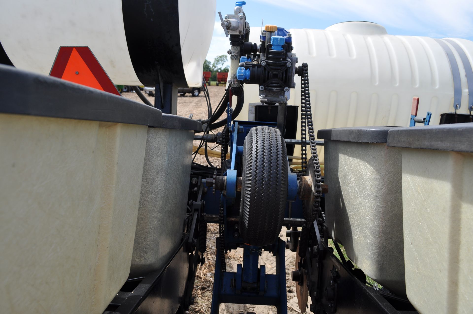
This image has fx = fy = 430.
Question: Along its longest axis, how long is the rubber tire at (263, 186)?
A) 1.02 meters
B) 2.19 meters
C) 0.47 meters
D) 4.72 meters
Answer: C

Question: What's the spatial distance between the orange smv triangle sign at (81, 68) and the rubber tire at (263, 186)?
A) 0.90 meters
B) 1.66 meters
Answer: A

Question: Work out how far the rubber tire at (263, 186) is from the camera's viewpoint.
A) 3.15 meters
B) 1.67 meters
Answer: B

